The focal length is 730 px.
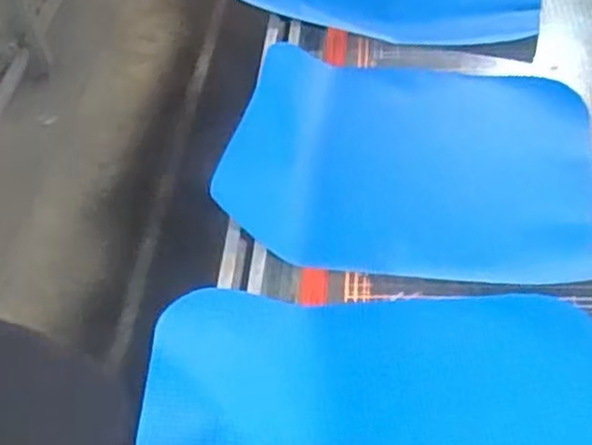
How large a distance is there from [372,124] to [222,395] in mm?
446

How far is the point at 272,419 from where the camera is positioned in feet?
2.467

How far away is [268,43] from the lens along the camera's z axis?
1.089 m

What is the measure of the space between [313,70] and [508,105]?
28.8 centimetres

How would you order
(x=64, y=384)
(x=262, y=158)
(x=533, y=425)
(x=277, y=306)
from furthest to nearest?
(x=262, y=158) → (x=277, y=306) → (x=533, y=425) → (x=64, y=384)

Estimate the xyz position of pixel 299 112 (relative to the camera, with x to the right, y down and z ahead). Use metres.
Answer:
(0.005, -0.155, 1.027)

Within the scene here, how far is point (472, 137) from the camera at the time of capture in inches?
38.92

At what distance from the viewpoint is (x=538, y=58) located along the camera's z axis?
3.509ft

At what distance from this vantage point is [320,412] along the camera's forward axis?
2.485ft

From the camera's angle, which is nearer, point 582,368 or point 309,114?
point 582,368

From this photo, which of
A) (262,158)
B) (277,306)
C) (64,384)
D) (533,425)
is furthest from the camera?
(262,158)

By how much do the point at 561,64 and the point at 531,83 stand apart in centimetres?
7.3

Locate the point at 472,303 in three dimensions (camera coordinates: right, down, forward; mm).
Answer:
(194, 88, 792)

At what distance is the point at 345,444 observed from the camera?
29.13 inches

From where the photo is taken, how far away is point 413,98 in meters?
1.048

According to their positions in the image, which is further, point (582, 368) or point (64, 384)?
point (582, 368)

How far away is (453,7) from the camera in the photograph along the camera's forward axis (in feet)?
3.832

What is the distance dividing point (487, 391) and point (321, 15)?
26.72 inches

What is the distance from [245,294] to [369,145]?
322 millimetres

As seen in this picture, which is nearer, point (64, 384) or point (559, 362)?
point (64, 384)

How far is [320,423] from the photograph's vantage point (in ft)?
2.467

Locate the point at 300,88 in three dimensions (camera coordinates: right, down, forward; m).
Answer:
(0.006, -0.194, 1.052)

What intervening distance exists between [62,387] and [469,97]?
2.709ft
